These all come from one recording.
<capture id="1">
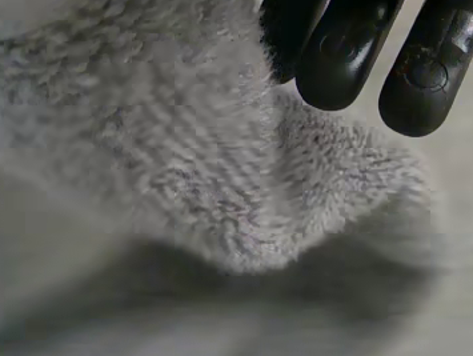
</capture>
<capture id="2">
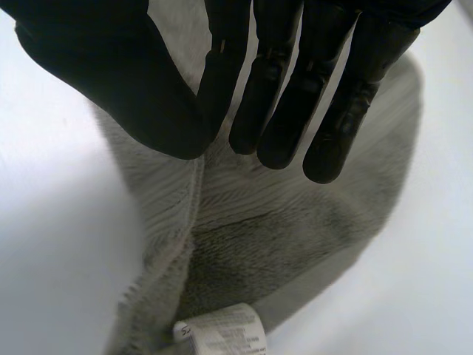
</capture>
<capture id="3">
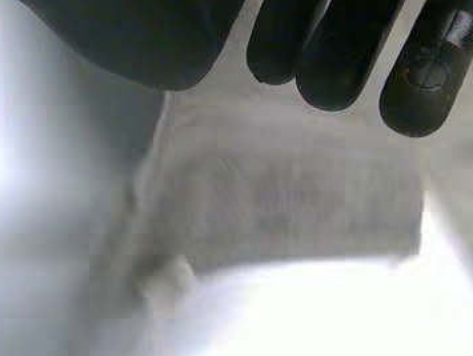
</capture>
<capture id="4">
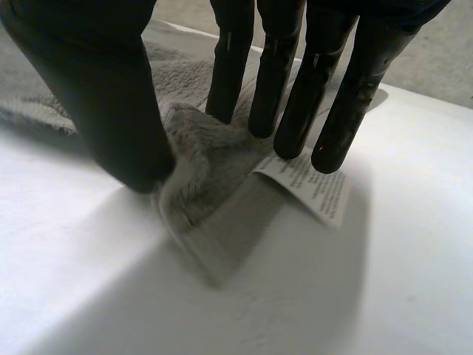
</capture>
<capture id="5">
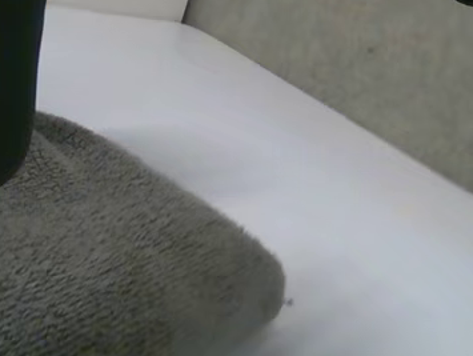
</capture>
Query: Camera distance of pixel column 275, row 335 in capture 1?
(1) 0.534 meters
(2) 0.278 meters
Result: (1) 0.534 meters
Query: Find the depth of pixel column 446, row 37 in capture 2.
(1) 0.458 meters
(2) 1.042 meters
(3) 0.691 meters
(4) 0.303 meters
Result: (1) 0.458 meters
